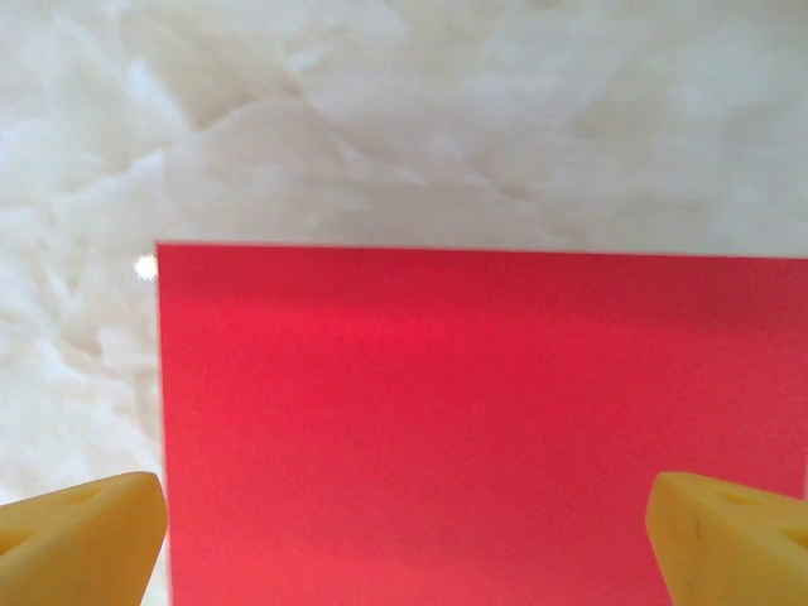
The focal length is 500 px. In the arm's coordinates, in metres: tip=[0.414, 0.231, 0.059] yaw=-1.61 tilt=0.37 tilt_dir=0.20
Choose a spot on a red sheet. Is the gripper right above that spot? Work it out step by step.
Red sheet: pixel (408, 428)
Where the gripper would land: (421, 416)
Gap right in the picture ≈ -0.004 m
Gap up in the picture ≈ -0.004 m
Picture right, in the arm's axes = (cos(yaw), sin(yaw)) = (cos(-1.61), sin(-1.61)) = (-0.039, -0.999)
Picture up, in the arm's axes = (-sin(yaw), cos(yaw)) = (0.999, -0.039)
Move = gap right · picture right + gap up · picture up = -0.004 · (-0.039, -0.999) + (-0.004) · (0.999, -0.039) = (-0.004, 0.004) m
Target = tip + move = (0.414, 0.231) + (-0.004, 0.004) = (0.410, 0.235) m
Distance to move = √((-0.004)² + 0.004²) = 0.006 m
Lined up (within 0.02 m)? 0.006 < 0.02, so yes
